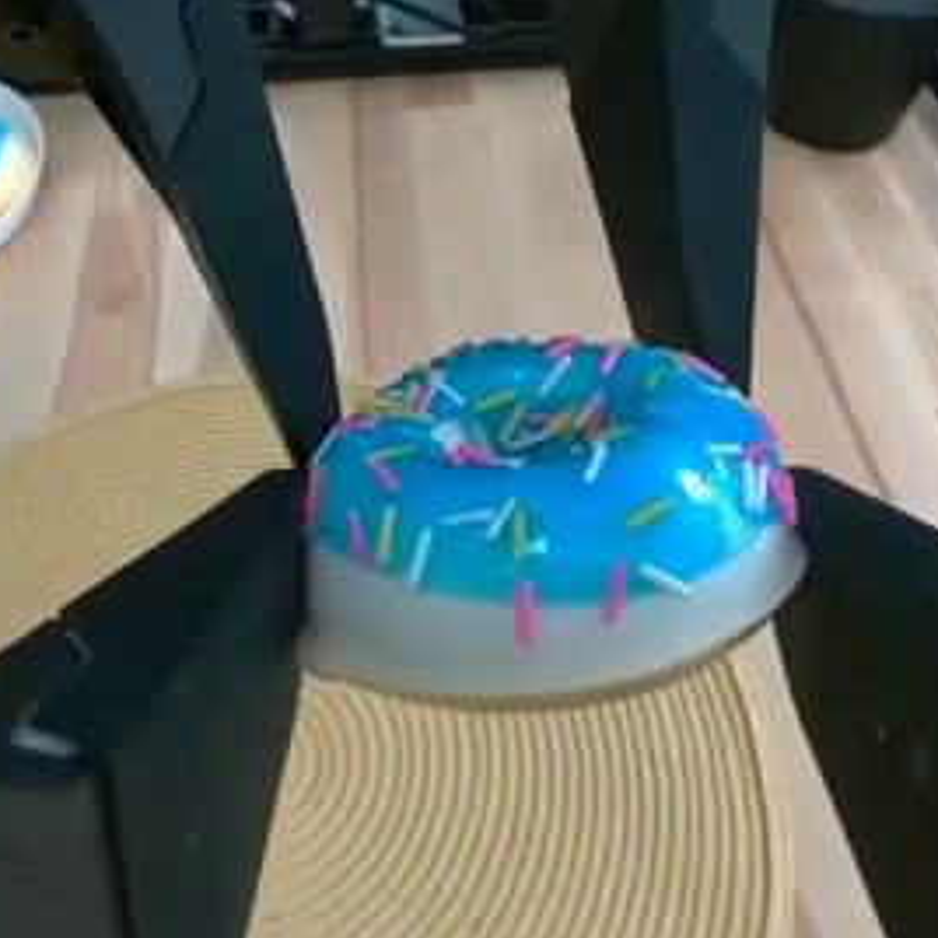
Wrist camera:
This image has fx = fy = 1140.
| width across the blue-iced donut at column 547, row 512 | 0.040 metres |
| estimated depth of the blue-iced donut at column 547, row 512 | 0.087 metres |
